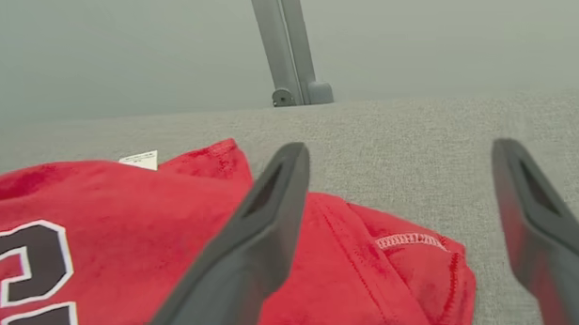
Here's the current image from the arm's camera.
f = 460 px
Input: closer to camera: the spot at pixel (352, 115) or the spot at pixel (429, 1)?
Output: the spot at pixel (352, 115)
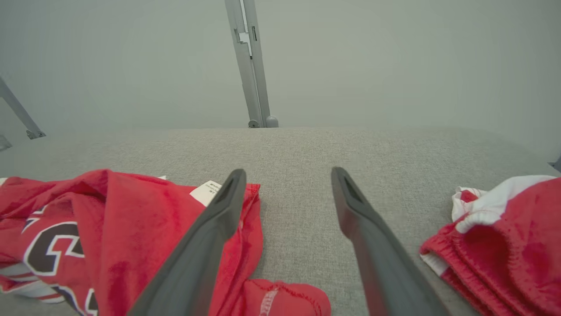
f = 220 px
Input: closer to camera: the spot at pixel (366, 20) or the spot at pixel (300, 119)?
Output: the spot at pixel (366, 20)
